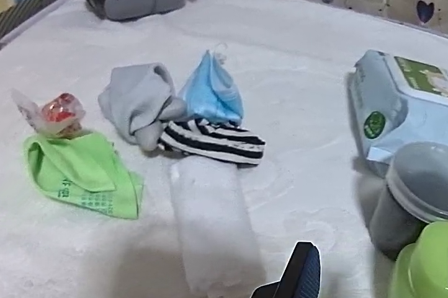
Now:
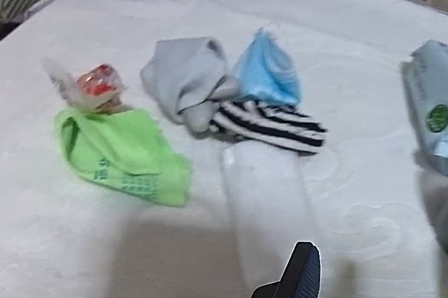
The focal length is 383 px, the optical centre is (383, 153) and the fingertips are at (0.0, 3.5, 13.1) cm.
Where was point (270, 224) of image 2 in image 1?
[211, 230]
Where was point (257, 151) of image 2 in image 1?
[200, 165]
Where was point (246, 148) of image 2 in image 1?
[189, 163]
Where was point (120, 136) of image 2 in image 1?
[80, 158]
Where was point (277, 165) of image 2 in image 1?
[217, 177]
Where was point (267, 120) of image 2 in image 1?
[207, 136]
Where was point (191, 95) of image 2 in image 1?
[140, 118]
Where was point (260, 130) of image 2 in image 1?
[202, 146]
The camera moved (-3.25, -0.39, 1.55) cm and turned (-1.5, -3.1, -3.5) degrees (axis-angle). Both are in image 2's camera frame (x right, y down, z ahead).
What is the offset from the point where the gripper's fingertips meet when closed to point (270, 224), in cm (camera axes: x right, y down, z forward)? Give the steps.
Match in image 1: (211, 230)
Lens distortion: too large to triangulate
Depth ~ 19.8 cm
Right of the camera ~ -6.1 cm
Down from the camera ~ 3.9 cm
From the fingertips = (right, down, depth) - fingertips = (-6.1, 3.9, 19.8) - (0.0, 3.5, 13.1) = (-6.1, 0.4, 6.7) cm
Between the fingers? no
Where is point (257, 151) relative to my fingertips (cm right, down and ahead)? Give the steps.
Match in image 1: (200, 165)
Lens distortion: too large to triangulate
Depth ~ 22.0 cm
Right of the camera ~ -7.5 cm
Down from the camera ~ -0.1 cm
From the fingertips = (right, down, depth) - fingertips = (-7.5, -0.1, 22.0) - (0.0, 3.5, 13.1) = (-7.5, -3.6, 8.9) cm
Between the fingers? no
